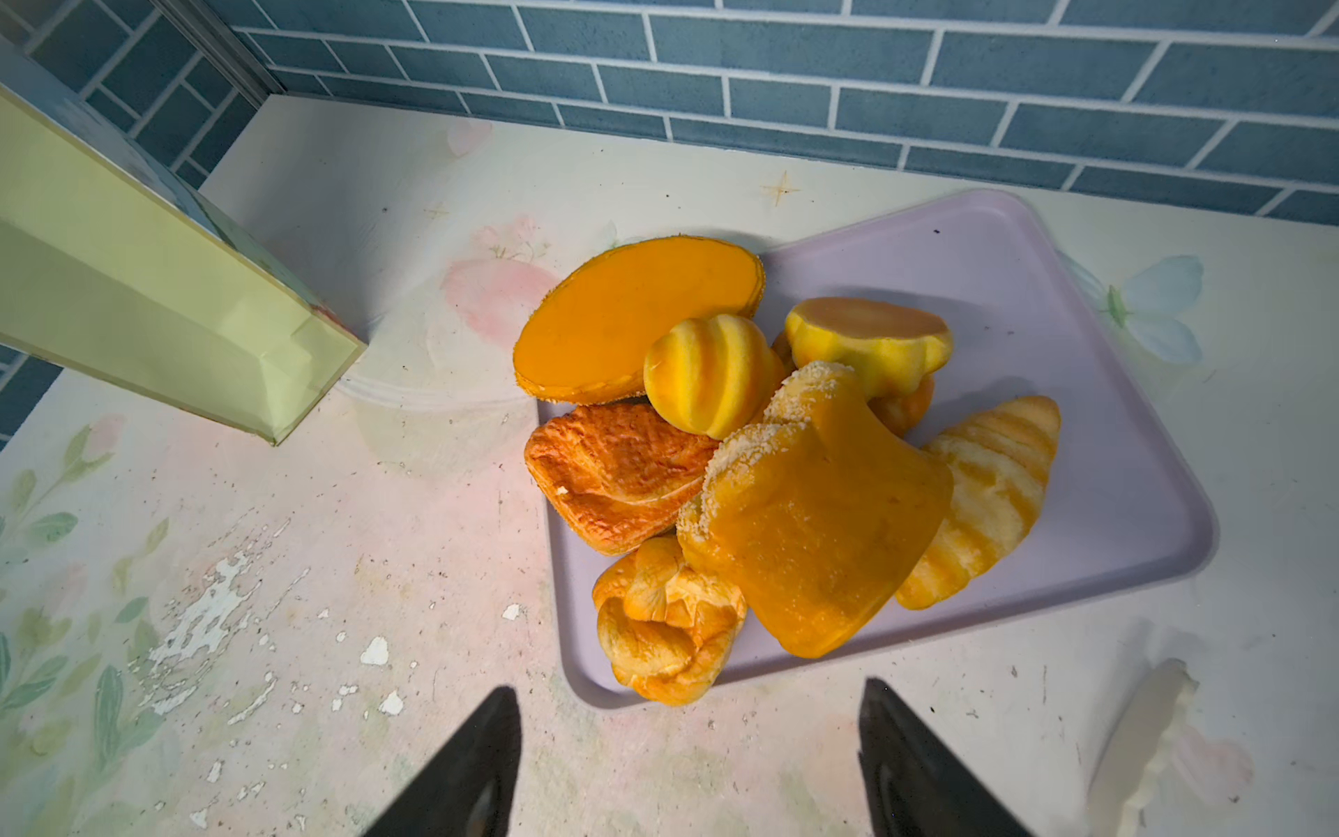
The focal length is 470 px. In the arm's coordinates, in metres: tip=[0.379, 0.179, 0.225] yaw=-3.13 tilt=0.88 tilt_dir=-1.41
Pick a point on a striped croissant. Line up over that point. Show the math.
Striped croissant: at (997, 451)
Going straight down, the gripper lands at: (736, 672)
Error right in the picture ≈ 0.152 m
Error up in the picture ≈ 0.105 m
Picture right, in the arm's axes = (cos(yaw), sin(yaw)) = (cos(-3.13), sin(-3.13)) = (-1.000, -0.012)
Picture up, in the arm's axes = (-sin(yaw), cos(yaw)) = (0.012, -1.000)
Move = error right * picture right + error up * picture up = 0.152 * (-1.000, -0.012) + 0.105 * (0.012, -1.000) = (-0.151, -0.107) m
New position = tip + move = (0.379, 0.179) + (-0.151, -0.107) = (0.228, 0.072) m
Length of the move = sqrt((-0.151)^2 + (-0.107)^2) = 0.185 m
Already lined up (within 0.02 m)? 0.185 >= 0.02, so no
